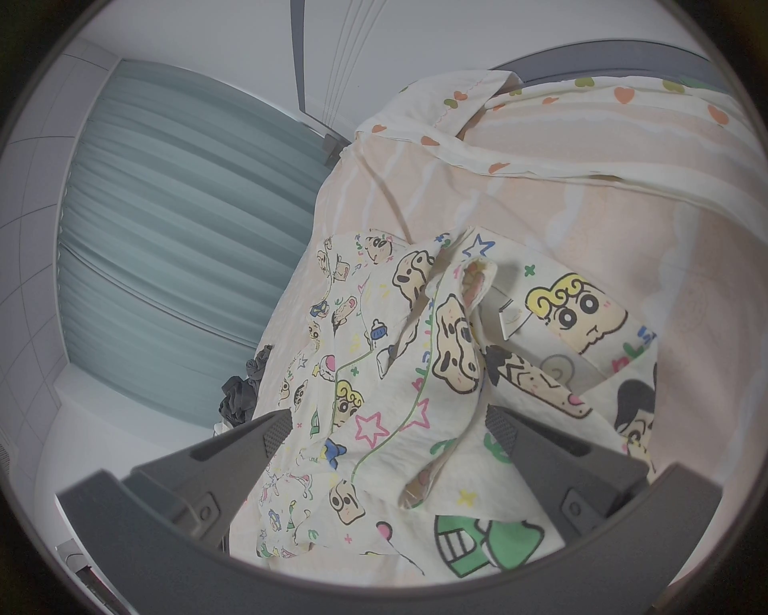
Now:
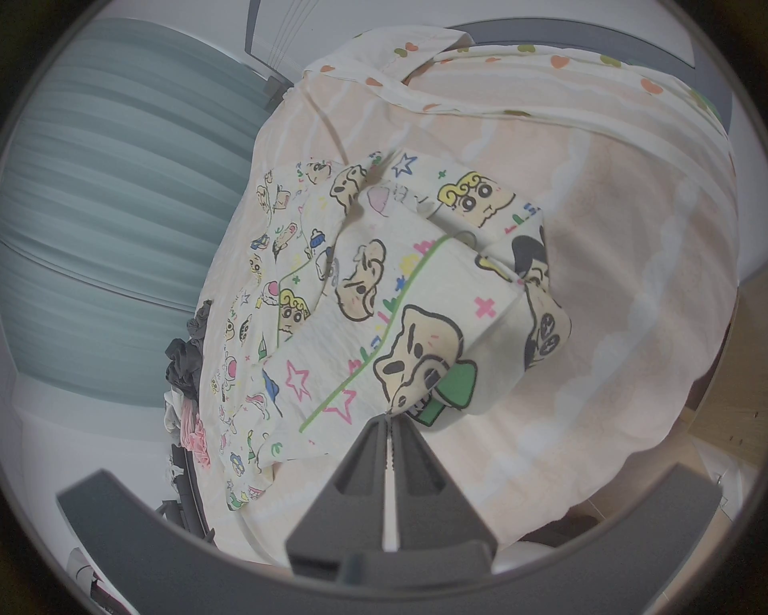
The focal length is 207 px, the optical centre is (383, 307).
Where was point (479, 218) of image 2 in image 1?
[580, 342]
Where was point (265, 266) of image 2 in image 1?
[323, 336]
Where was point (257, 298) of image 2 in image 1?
[314, 365]
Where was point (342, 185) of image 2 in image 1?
[406, 274]
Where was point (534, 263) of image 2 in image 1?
[639, 414]
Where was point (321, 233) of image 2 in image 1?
[382, 325]
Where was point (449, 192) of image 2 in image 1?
[541, 299]
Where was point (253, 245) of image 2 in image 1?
[313, 311]
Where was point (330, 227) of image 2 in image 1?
[393, 321]
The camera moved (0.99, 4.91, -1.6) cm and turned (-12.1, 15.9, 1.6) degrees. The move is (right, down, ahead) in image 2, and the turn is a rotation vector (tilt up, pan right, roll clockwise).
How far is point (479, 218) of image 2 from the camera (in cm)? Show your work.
In image 1: (580, 342)
Lens distortion: too large to triangulate
Depth ≈ 11.3 cm
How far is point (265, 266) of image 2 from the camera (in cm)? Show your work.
In image 1: (323, 336)
Lens distortion: too large to triangulate
Depth ≈ 28.8 cm
